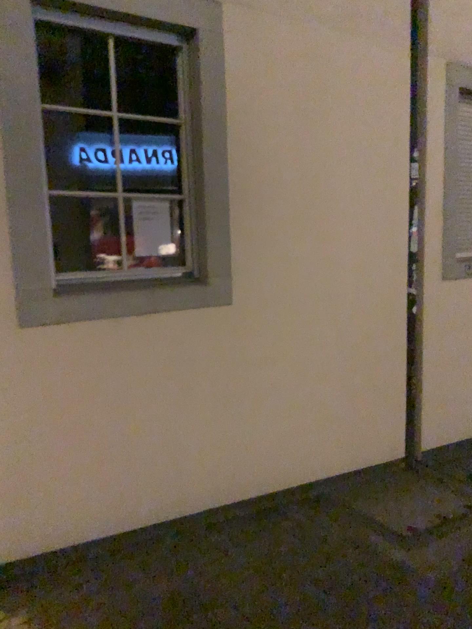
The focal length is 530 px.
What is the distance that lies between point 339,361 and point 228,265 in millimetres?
1061

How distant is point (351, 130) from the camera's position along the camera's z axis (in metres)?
3.28

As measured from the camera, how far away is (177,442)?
276cm

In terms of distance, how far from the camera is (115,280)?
2.57 meters

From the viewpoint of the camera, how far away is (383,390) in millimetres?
3689

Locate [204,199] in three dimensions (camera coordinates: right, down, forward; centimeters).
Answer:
(-16, -56, 273)

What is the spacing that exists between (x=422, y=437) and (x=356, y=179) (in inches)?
79.5

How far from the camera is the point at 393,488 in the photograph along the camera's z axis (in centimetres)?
344

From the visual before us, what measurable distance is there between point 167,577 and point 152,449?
1.95 feet

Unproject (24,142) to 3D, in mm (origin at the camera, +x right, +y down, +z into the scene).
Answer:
(-884, -694, 2213)

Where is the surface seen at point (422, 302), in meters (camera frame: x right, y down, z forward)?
(1.36, -0.04, 3.82)

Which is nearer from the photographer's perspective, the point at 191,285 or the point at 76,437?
the point at 76,437

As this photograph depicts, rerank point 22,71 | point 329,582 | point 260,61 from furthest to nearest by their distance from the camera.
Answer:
point 260,61
point 329,582
point 22,71

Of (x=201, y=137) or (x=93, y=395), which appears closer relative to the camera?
(x=93, y=395)

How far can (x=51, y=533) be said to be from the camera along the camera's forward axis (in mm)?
2424

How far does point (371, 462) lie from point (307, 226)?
1.74 metres

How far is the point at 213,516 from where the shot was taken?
2.94 m

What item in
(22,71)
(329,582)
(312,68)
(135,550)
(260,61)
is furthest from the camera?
(312,68)

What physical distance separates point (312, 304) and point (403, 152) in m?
1.30

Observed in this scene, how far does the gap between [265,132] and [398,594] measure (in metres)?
2.38

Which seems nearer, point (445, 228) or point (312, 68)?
point (312, 68)

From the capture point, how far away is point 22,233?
7.34ft

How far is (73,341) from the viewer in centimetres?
241
